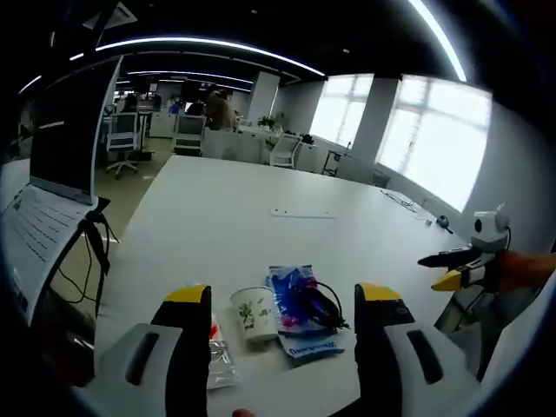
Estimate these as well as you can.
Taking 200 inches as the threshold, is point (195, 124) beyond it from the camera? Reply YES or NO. NO.
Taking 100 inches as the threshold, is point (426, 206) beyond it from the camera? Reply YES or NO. NO.
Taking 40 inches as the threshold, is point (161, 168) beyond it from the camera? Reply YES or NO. YES.
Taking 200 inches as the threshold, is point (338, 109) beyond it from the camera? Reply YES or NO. NO.
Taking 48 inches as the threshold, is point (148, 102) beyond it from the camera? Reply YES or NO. YES.
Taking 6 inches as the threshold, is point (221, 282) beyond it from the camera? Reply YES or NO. YES.
